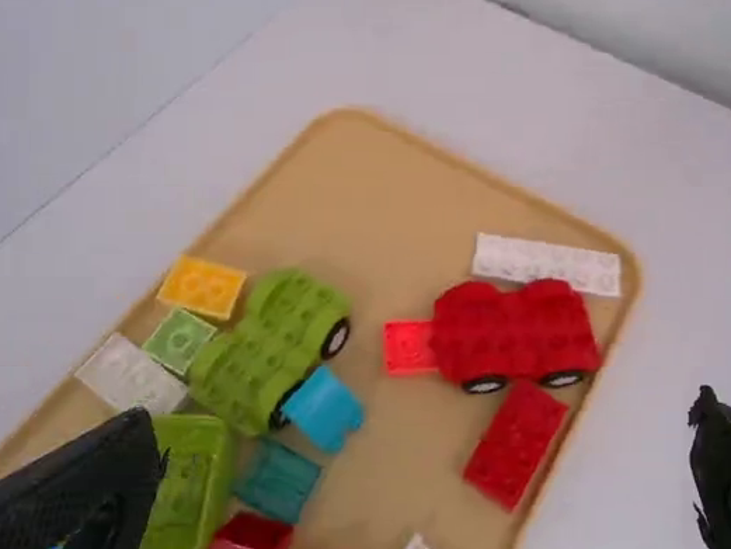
Which side should I shove the white block at (545, 266) from, right or left, so it slides out of the frame across the closer side edge?
Left
Drawing a vertical line through the yellow block at (202, 285), how many of the white block at (545, 266) and the yellow block at (202, 285) lie strictly to its left in the picture: none or one?
None
The arm nudges the red block at (519, 447) directly toward the green car at (272, 347). In which image direction does the red block at (519, 447) move, left or right?
Left
In top-left-origin pixel coordinates, is the y of the red car at (514, 336) minus the y of the red block at (519, 447) positive or negative?
Negative
With the gripper at the image centre, which of its sides is less likely to bump the red block at (519, 447), right or left?
Left
